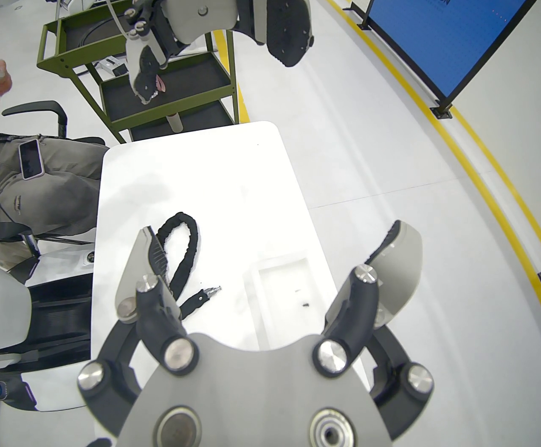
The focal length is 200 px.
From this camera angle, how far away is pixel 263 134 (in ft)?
2.269

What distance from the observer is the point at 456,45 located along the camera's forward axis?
1.387m

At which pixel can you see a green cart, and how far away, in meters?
(168, 96), 0.989 meters

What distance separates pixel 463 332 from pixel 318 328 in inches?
46.99

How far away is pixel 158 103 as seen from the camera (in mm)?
972

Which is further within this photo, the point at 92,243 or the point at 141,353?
the point at 92,243

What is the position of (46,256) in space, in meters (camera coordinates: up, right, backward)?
(-0.139, -0.930, -0.757)

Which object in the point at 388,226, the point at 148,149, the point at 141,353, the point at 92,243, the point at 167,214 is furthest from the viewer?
the point at 388,226

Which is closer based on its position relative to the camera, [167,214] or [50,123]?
[167,214]

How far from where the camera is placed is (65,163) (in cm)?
66.8

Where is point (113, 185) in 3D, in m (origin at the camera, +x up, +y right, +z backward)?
(0.115, -0.481, -0.583)

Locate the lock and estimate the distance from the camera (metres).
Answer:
(186, 242), 0.537 metres

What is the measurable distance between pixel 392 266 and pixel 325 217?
1200mm

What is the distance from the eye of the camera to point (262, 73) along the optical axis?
1.703 meters

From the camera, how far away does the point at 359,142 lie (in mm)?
1491

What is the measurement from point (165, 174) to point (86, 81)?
2036 millimetres

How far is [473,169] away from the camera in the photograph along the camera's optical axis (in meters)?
1.503

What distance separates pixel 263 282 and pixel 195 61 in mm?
1285

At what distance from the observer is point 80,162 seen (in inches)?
27.05
